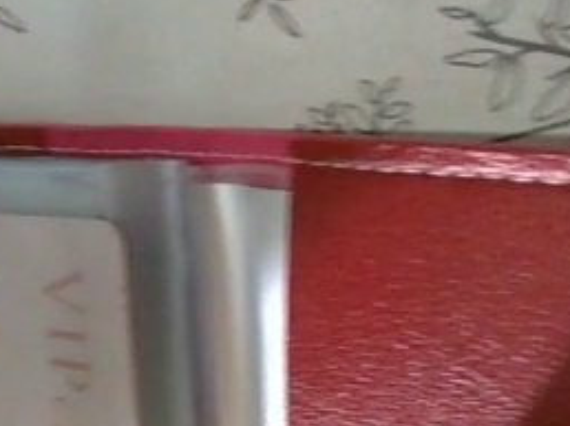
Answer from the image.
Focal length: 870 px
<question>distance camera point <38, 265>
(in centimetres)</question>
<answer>10.9</answer>
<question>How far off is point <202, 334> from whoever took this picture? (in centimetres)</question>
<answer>10.4</answer>
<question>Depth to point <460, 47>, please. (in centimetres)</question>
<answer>9.3</answer>
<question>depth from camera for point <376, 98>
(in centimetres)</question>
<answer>9.9</answer>
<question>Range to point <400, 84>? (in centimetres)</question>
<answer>9.7</answer>
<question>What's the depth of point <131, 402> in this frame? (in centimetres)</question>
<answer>10.4</answer>
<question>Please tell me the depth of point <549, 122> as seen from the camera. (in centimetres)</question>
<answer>9.0</answer>
